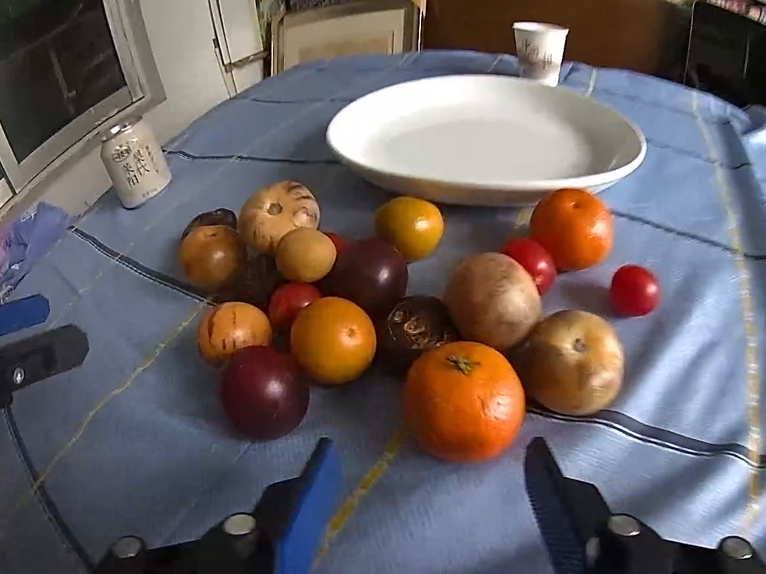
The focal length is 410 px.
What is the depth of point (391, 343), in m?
0.177
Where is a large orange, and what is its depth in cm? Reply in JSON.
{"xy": [465, 402], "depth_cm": 13.8}
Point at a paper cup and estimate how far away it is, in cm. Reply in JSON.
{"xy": [538, 51], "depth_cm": 41.2}
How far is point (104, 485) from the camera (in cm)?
14.0
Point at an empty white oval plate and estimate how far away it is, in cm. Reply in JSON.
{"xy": [484, 136], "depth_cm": 33.2}
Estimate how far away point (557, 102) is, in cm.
34.6
